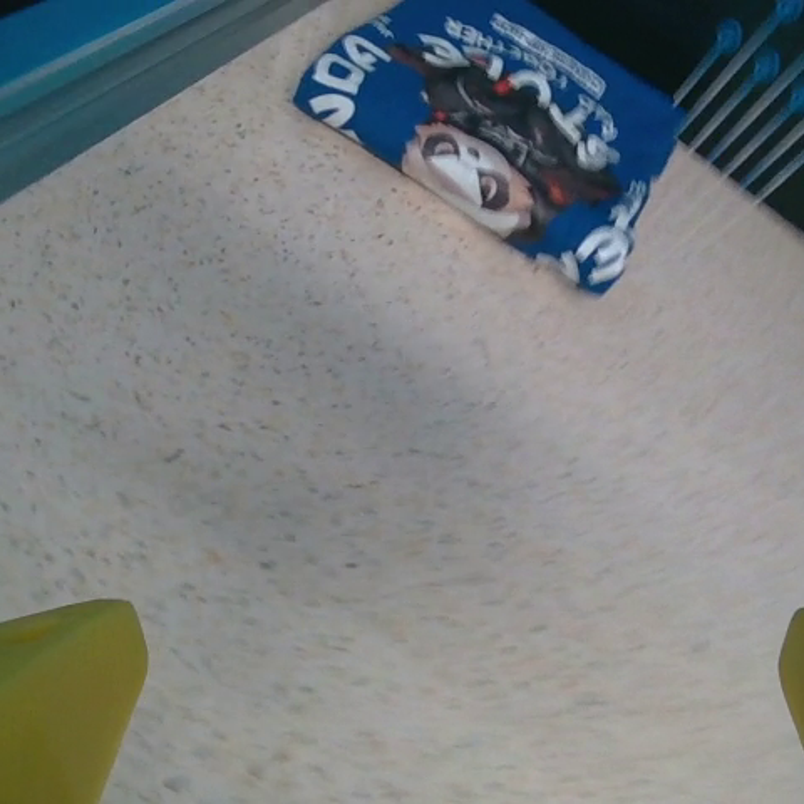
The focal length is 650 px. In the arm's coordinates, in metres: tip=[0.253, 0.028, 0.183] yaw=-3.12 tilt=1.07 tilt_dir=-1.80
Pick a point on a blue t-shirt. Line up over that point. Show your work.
Blue t-shirt: at (476, 96)
Spot straight below the gripper: (260, 731)
Offset right in the picture ~ 0.071 m
Offset up in the picture ~ 0.368 m
Picture right, in the arm's axes = (cos(yaw), sin(yaw)) = (cos(-3.12), sin(-3.12)) = (-1.000, -0.022)
Picture up, in the arm's axes = (-sin(yaw), cos(yaw)) = (0.022, -1.000)
Move = offset right * picture right + offset up * picture up = 0.071 * (-1.000, -0.022) + 0.368 * (0.022, -1.000) = (-0.063, -0.370) m
Goal = tip + move = (0.253, 0.028) + (-0.063, -0.370) = (0.190, -0.342) m
Distance to move = sqrt((-0.063)**2 + (-0.370)**2) = 0.375 m
Lined up already (within 0.02 m)? 0.375 >= 0.02, so no
